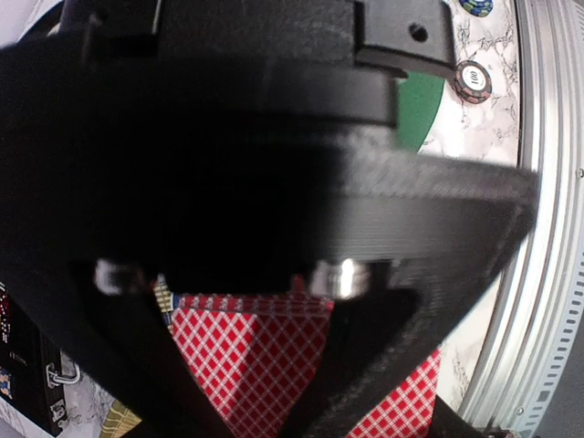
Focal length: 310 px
| point-to-point distance the point at (237, 335)–the point at (444, 30) (cm) | 7.3 |
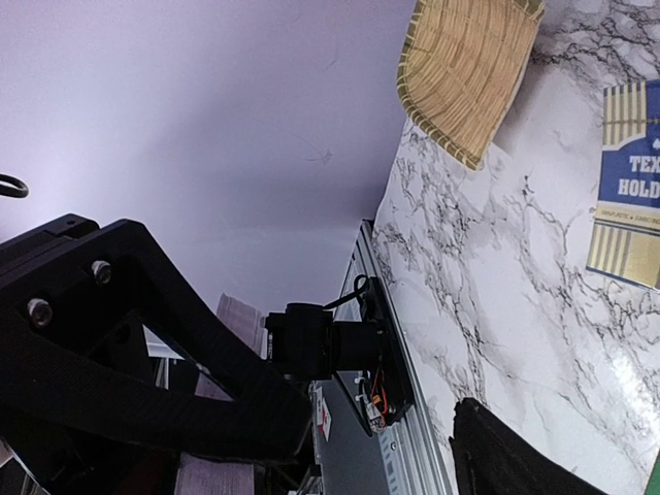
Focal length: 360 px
| point-to-point distance the point at (151, 453)–the point at (533, 402) (cm) | 20.9 |
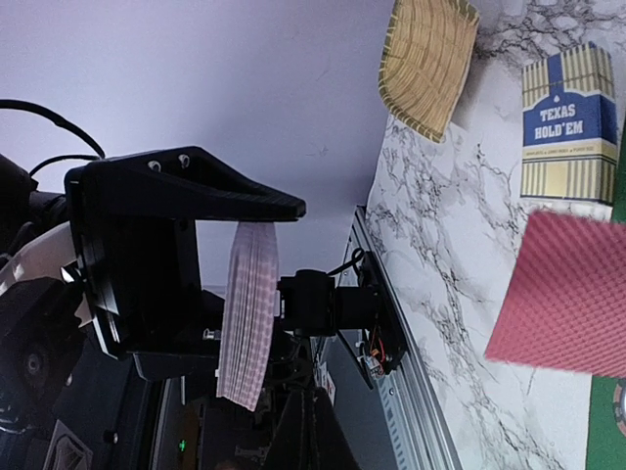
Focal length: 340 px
| point-to-point distance the point at (148, 46)–the point at (179, 364) (cm) | 49.9 |
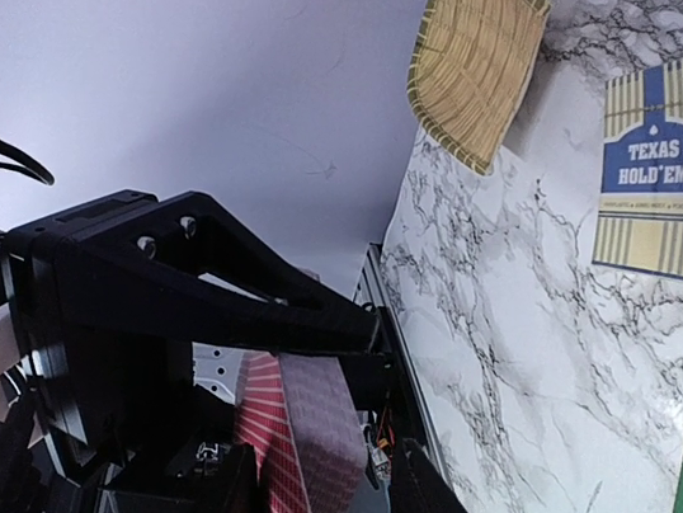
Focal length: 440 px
| point-to-point distance the point at (337, 394)–the point at (174, 139) (cm) | 49.8 |
